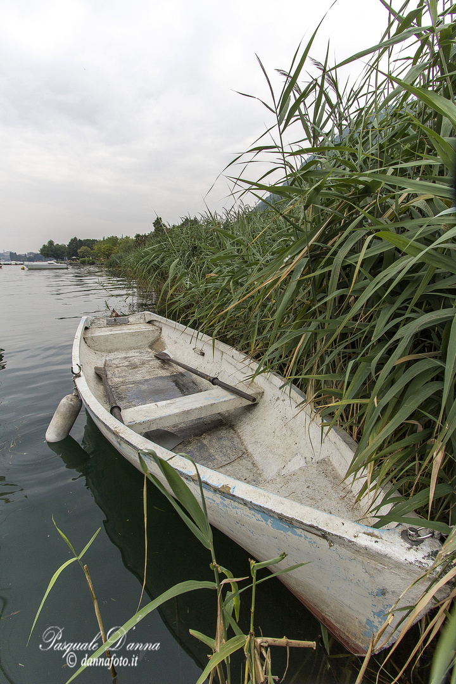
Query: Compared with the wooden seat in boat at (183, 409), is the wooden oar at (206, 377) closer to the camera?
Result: No
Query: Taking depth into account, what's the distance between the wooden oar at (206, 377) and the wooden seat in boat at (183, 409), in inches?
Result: 39 inches
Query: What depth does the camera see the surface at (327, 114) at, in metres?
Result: 2.70 metres
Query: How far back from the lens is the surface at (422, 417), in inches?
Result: 84 inches
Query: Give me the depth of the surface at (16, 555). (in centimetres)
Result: 271 centimetres
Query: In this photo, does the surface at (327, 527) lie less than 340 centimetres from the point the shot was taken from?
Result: Yes
